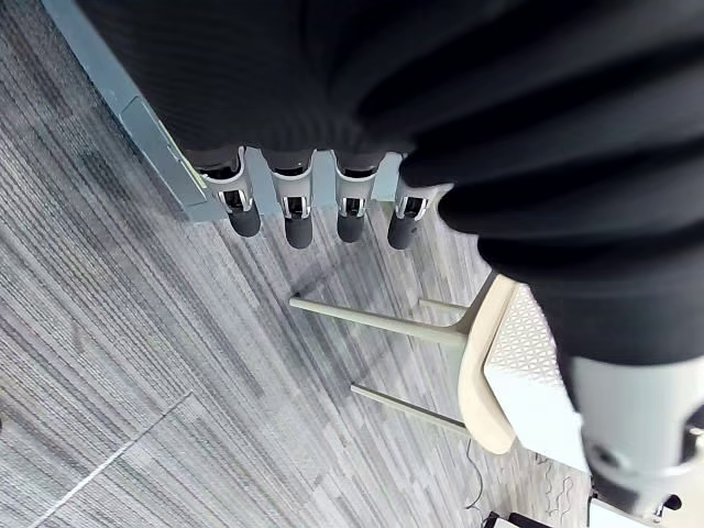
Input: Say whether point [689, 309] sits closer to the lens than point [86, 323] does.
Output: yes
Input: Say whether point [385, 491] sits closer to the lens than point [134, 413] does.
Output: no
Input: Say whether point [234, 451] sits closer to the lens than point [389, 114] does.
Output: no
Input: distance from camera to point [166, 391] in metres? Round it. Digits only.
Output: 0.62
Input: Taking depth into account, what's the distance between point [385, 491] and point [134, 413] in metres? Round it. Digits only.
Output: 0.89
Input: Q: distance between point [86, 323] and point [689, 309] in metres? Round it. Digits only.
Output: 0.67
